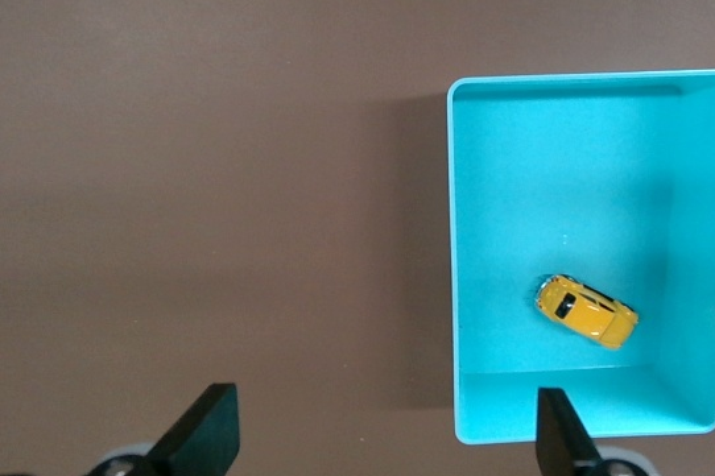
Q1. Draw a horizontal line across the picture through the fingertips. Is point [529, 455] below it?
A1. Yes.

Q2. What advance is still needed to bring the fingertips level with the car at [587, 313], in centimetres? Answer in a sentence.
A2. The car at [587, 313] lies ahead of the gripper tips, along the gripper axis, by 32.4 cm.

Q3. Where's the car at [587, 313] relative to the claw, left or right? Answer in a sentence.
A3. With respect to the fingers, the car at [587, 313] is located on the right.

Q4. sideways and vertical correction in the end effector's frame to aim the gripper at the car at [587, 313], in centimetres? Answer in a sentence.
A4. In the gripper frame, pointing the fingers straight at the car at [587, 313] calls for a shift of 17.2 cm to the right and 7.6 cm down.

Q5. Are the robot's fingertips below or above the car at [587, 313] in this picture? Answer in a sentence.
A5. The robot's fingertips appear below the car at [587, 313] in the picture.

